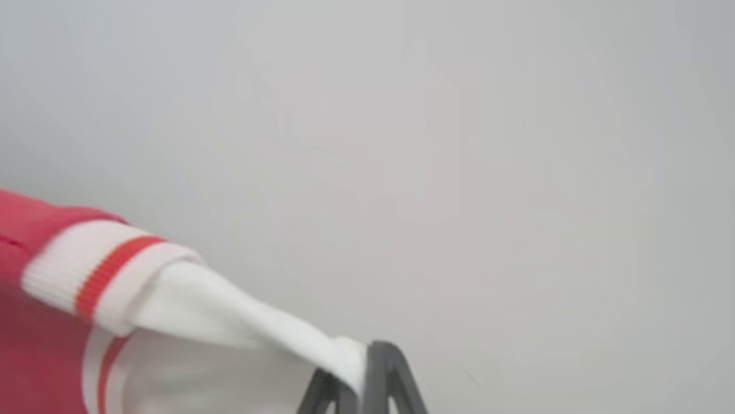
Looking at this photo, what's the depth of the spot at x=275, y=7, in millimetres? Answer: 508 mm.
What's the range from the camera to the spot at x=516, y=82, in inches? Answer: 17.7 in.
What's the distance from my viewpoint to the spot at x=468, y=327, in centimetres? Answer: 52.4 cm.
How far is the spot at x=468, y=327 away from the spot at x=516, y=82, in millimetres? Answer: 212 mm.
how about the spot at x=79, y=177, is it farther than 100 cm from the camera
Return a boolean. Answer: False
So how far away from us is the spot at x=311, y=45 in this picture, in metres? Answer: 0.505 m.
